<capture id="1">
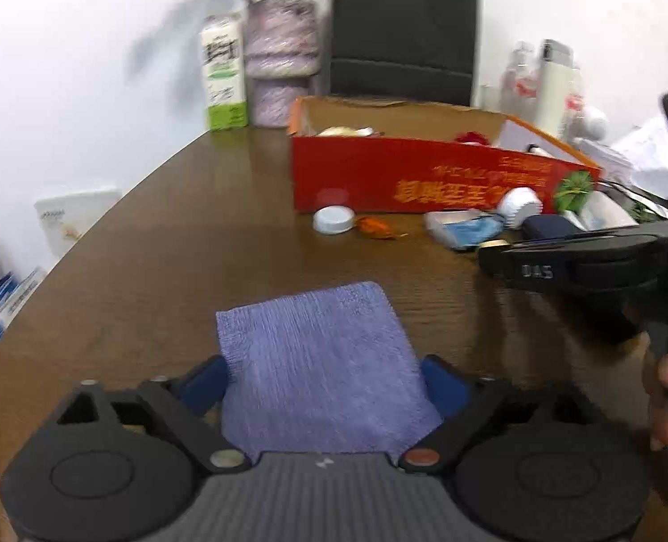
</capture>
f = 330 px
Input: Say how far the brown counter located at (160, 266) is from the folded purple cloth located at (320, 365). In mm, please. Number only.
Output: 151
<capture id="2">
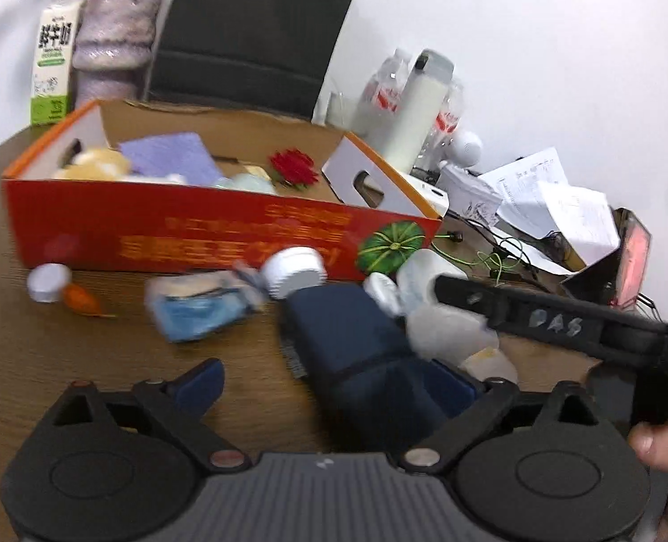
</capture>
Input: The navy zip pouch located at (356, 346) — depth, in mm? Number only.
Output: 182
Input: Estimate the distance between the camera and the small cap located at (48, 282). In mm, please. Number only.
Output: 152
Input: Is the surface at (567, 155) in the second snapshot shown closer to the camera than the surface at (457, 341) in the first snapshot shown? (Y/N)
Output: N.
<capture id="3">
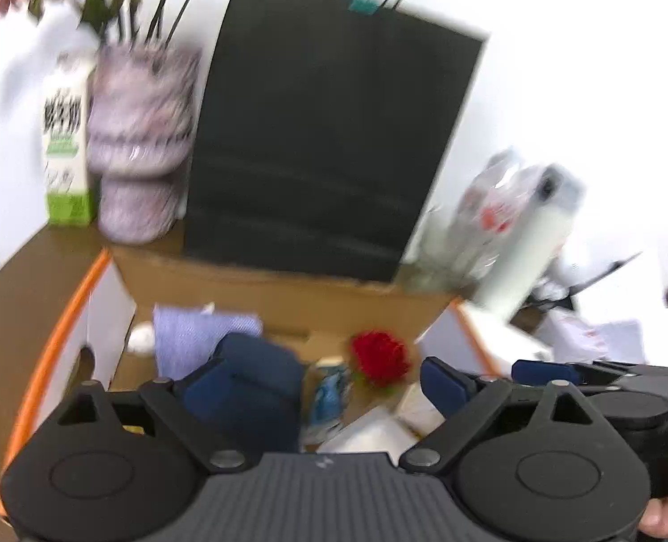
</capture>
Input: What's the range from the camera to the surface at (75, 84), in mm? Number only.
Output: 250
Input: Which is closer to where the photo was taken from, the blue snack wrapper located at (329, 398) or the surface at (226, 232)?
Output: blue snack wrapper located at (329, 398)
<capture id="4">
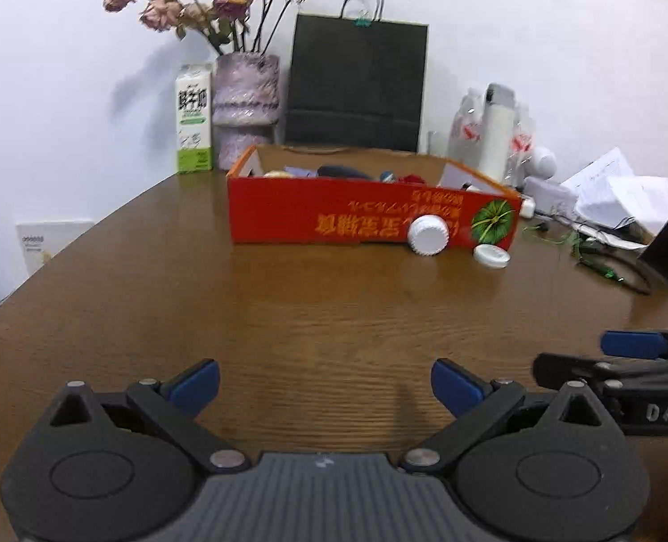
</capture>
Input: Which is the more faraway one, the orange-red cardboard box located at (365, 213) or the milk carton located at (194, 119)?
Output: milk carton
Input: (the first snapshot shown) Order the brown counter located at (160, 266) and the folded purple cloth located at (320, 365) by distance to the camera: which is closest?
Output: folded purple cloth
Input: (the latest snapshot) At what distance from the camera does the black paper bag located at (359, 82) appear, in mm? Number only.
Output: 543
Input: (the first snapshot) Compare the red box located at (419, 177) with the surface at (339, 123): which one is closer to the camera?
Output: red box located at (419, 177)
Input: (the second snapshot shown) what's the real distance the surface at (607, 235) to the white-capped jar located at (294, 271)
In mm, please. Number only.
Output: 722
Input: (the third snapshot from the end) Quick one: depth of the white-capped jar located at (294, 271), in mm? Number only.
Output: 211
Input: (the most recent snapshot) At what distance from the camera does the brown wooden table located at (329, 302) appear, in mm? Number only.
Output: 253
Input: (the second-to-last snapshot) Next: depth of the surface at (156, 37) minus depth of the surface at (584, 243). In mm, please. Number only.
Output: -274
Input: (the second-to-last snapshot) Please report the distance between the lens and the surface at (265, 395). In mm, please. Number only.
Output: 194
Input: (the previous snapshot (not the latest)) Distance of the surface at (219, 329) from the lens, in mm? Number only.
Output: 257
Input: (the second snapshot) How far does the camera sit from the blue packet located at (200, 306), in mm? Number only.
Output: 178
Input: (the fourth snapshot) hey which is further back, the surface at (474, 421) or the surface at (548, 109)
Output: surface at (548, 109)
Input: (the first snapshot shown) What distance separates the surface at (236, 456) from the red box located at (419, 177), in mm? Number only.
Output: 252
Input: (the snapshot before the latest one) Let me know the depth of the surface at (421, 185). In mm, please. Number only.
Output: 334
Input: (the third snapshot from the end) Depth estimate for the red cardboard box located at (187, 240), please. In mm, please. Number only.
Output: 196
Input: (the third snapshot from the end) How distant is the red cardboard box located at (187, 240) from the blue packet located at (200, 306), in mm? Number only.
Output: 47
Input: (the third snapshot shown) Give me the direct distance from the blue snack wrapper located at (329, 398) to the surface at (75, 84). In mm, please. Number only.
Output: 427
